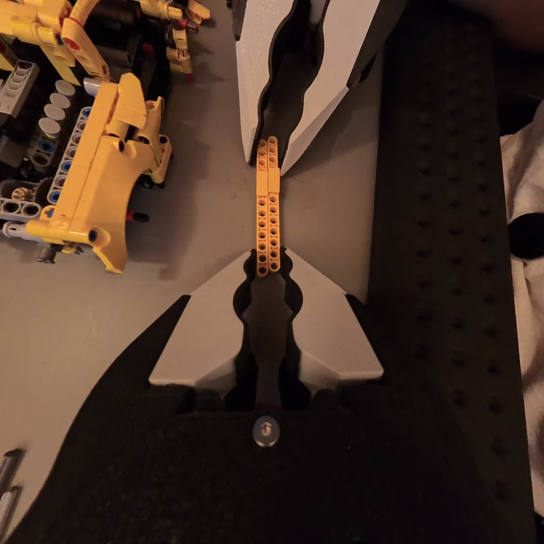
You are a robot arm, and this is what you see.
Query: What is the true 3D distance from the table at pixel x=200, y=146 to the surface at x=157, y=480?
Options: 33.6 centimeters | 18.6 centimeters
Result: 18.6 centimeters
Query: please estimate depth for the surface at x=82, y=244
Options: 101.6 centimeters | 12.8 centimeters | 25.6 centimeters | 51.0 centimeters
Result: 12.8 centimeters
Query: I'm wondering how far the surface at x=26, y=9 is from the surface at x=421, y=25.
Options: 17.0 centimeters | 28.7 centimeters | 10.0 centimeters | 5.9 centimeters
Result: 28.7 centimeters
Query: What depth would a depth sensor at the camera report for the surface at x=421, y=25?
Options: 37.5 centimeters | 20.7 centimeters | 68.0 centimeters | 123.4 centimeters
Result: 20.7 centimeters
